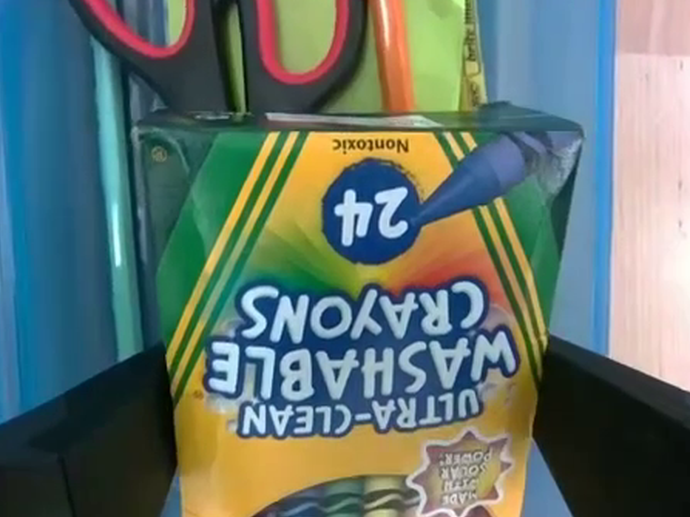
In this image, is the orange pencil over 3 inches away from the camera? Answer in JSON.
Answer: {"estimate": true}
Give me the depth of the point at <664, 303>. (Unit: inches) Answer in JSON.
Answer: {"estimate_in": 6.8}
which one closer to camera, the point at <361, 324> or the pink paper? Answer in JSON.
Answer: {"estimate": null}
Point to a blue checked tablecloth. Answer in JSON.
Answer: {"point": null}
